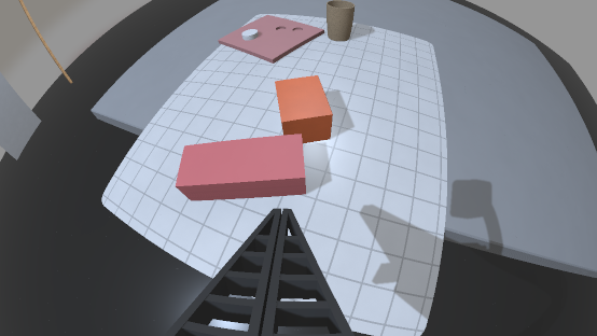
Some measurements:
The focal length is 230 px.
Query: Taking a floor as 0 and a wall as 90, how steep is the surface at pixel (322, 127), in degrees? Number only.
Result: 90
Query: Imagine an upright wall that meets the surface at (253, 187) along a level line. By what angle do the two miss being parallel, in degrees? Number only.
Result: 0
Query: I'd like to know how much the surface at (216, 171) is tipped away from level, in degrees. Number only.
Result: 0
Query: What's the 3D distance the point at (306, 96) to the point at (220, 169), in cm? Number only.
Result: 11.0
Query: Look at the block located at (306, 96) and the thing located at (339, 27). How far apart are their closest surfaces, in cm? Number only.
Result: 15.6
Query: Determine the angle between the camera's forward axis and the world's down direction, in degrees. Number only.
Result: 31
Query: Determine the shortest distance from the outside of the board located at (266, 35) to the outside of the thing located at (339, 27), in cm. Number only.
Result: 0.8
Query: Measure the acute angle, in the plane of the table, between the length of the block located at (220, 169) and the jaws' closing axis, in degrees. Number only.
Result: 4
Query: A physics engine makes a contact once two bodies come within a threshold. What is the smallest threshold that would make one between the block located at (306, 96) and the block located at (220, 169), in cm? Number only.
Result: 1.1
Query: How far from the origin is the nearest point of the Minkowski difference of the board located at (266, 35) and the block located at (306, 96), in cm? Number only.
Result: 9.5
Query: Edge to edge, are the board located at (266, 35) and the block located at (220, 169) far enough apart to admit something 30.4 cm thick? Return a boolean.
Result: False
